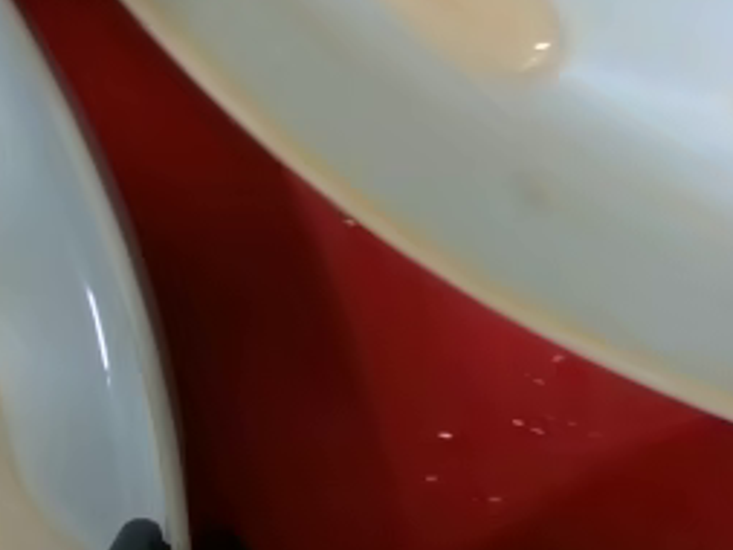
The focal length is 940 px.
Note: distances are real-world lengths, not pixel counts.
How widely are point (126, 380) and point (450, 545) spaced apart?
3.5 centimetres

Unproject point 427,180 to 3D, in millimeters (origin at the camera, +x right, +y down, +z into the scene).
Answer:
(5, -8, 84)

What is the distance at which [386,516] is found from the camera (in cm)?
9.3

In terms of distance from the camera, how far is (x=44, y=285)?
92mm

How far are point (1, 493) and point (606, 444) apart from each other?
0.062 metres

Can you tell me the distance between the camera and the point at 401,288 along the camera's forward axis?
0.288ft

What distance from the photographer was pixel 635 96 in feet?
0.260

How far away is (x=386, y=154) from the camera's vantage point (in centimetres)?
8.3

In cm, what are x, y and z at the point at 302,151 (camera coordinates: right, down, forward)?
(-0.6, -1.1, 8.4)

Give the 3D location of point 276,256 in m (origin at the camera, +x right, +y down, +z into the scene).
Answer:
(-0.009, -0.002, 0.088)

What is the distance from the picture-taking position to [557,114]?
0.080 meters

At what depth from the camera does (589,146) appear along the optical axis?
0.081 metres

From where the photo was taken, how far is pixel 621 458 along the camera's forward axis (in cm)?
8.9

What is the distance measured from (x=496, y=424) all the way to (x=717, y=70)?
0.115 feet

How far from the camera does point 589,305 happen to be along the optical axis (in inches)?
3.32

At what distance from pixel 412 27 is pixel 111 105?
2.9 cm

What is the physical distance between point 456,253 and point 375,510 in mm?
27

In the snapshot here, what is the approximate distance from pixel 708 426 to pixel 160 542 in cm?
4.8
